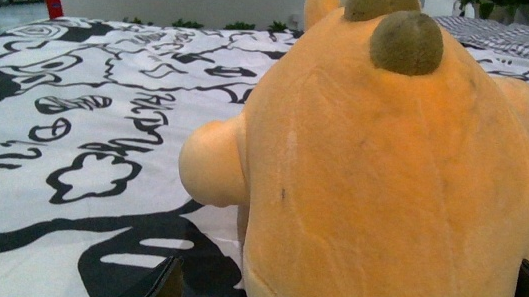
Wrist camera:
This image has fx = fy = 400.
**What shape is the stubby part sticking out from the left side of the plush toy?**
It is a short, rounded stub.

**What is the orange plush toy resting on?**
The patterned fabric

**How far forward, along the gripper's axis, is the smooth black-and-white patterned bedspread seen at (80,119) from the tips of the jaws?**
30.9 centimeters

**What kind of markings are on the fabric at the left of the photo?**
It has black doodle-like drawings and lettering on a white background.

